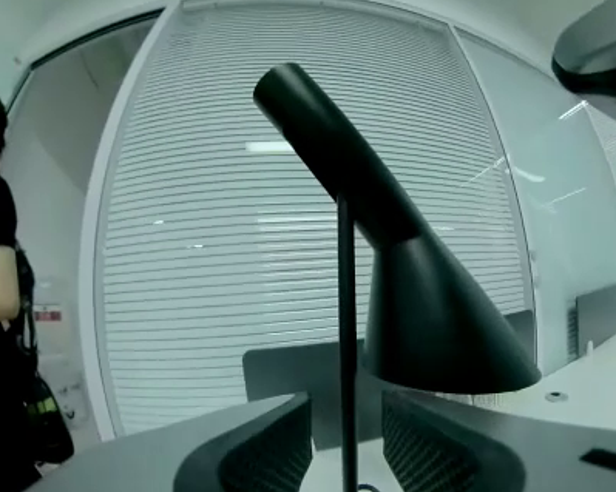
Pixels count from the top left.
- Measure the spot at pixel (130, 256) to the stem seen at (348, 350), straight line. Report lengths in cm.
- 59.7 centimeters
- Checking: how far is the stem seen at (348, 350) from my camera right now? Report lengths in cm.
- 10.8 centimeters
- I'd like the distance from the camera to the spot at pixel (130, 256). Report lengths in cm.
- 50.5 centimeters
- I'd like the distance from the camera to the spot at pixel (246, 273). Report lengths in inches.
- 20.1 inches
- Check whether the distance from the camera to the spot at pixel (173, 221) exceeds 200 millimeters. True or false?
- True
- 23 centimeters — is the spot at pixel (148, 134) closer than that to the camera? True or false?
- False
